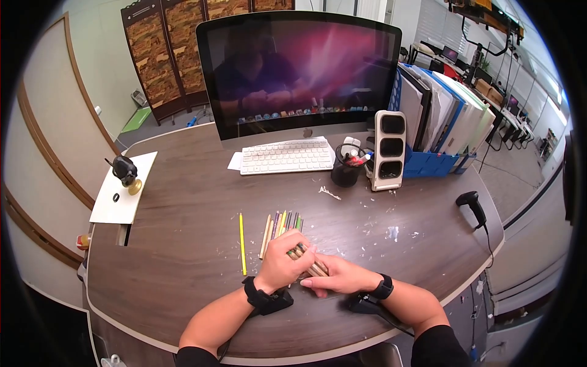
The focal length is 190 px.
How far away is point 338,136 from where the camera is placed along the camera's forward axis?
667 millimetres

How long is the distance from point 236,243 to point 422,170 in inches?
24.76

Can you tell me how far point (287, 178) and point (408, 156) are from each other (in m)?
0.375

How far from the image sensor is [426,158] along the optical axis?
0.483 meters

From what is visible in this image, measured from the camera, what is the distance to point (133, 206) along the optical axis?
472mm

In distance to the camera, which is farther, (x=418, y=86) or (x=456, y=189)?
(x=456, y=189)

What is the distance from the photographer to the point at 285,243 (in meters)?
0.291

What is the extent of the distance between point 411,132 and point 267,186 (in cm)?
44.9

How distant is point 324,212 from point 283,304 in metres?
0.256

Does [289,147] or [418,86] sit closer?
[418,86]

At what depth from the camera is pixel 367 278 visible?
283 millimetres

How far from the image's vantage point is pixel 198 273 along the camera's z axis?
0.374m

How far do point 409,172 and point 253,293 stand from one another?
1.878ft

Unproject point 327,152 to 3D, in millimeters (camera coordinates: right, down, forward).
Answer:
(118, -84, 595)

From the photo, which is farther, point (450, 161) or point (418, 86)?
point (450, 161)

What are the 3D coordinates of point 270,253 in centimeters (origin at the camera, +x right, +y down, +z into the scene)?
(-3.2, 12.1, 28.7)

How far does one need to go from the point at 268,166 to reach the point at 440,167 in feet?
1.973

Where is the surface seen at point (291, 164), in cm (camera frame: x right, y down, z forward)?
(0.3, -4.3, 56.0)

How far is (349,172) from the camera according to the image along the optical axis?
527 millimetres

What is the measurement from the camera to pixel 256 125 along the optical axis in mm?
773

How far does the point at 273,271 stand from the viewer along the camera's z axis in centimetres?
27.5
